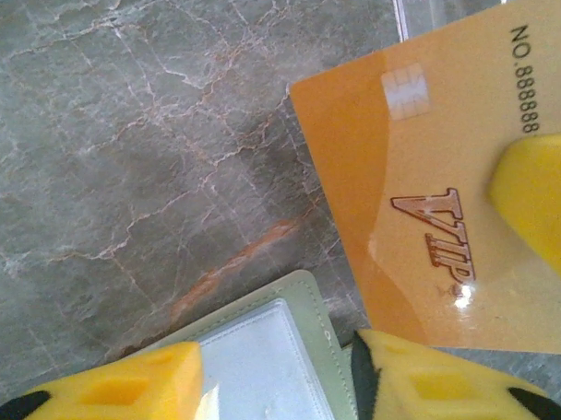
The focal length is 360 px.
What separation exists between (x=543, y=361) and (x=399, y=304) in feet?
0.484

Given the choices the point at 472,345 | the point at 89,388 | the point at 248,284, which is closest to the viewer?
the point at 89,388

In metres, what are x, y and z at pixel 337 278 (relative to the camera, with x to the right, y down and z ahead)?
(0.022, 0.027, 0.143)

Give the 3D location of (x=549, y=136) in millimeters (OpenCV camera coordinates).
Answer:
(52, -14, 72)

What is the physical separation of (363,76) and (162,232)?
3.04 inches

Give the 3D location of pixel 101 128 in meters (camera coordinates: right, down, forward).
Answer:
(-0.054, -0.025, 0.109)

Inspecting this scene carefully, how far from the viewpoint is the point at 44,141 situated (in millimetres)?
104

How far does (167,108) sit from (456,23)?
0.273ft

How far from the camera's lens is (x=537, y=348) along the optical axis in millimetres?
94

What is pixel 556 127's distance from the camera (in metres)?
0.072

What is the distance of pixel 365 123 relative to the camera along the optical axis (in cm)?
8.6

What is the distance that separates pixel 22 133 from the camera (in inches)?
4.00

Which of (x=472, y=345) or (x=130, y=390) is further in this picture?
(x=472, y=345)

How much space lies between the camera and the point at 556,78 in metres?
0.069

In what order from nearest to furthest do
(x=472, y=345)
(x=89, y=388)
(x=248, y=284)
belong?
(x=89, y=388) < (x=472, y=345) < (x=248, y=284)

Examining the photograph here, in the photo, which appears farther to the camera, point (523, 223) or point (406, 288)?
point (406, 288)

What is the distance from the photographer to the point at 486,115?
7.5 centimetres

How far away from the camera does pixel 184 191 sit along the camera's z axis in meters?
0.119

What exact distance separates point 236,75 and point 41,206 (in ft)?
0.242

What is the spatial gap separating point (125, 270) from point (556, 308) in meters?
0.119

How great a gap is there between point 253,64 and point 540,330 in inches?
4.49

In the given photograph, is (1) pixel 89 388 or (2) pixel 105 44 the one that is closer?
(1) pixel 89 388

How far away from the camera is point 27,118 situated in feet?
0.334
